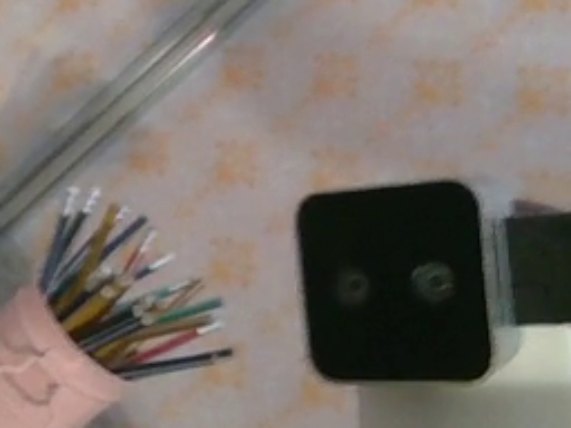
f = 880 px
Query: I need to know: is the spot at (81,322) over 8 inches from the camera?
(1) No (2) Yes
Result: 2
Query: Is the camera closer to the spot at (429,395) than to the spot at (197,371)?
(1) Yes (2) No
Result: 1
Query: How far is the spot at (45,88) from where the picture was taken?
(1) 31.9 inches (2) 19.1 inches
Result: 1
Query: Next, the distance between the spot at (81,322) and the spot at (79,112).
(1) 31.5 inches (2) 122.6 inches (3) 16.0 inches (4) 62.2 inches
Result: 3
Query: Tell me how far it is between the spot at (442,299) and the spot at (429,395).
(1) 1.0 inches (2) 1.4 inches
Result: 1
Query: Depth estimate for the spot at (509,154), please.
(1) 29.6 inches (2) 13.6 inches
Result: 1
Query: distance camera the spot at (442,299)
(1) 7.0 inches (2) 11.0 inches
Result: 1
